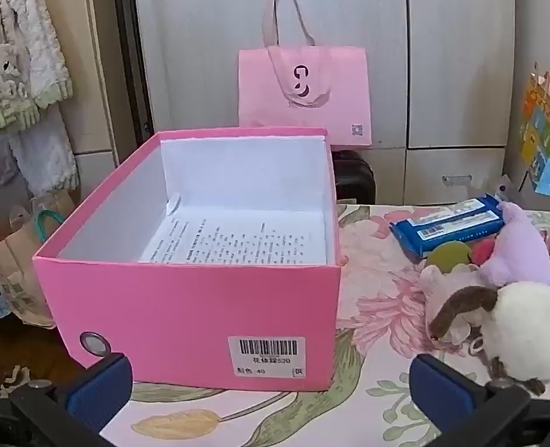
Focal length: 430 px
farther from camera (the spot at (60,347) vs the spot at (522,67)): spot at (60,347)
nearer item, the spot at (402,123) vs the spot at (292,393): spot at (292,393)
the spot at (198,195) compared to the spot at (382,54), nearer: spot at (198,195)
